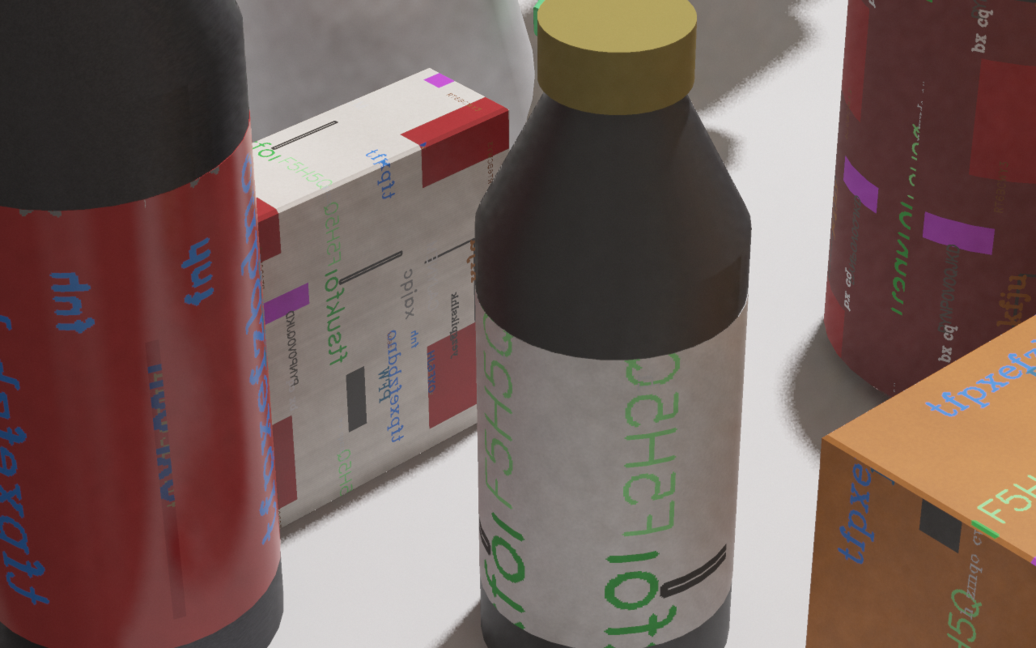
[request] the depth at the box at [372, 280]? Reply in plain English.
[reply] Roughly 56.6 centimetres.
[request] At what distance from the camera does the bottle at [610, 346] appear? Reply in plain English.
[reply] The depth is 48.0 centimetres.
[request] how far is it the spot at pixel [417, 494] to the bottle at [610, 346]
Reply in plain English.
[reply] Close to 12.4 centimetres.
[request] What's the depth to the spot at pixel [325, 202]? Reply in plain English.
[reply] 54.6 centimetres, roughly.
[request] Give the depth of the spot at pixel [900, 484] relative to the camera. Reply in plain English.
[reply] The depth is 47.6 centimetres.
